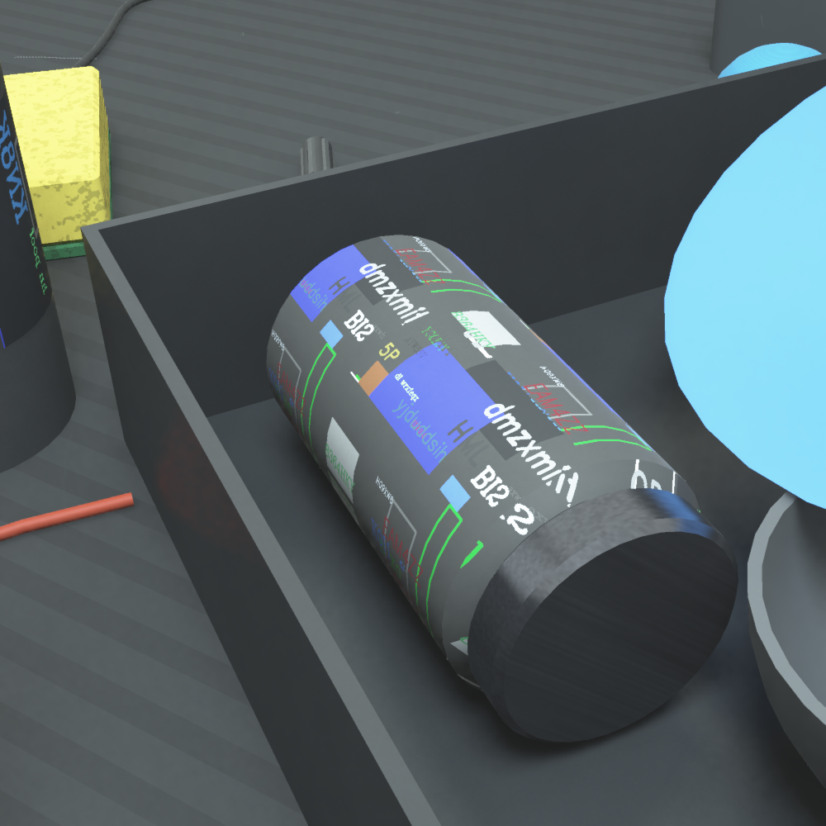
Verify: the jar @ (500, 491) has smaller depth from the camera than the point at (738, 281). Yes
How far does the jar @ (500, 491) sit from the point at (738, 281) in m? 0.12 m
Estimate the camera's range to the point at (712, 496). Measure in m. 0.38 m
